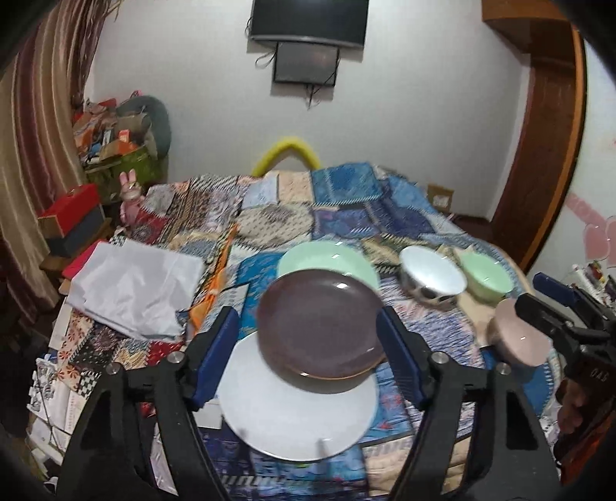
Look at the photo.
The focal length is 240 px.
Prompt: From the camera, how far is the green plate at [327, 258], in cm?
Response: ~46.1 centimeters.

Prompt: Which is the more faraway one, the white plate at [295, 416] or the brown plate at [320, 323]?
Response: The brown plate.

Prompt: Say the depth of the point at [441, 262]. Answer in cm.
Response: ~43.5 centimeters.

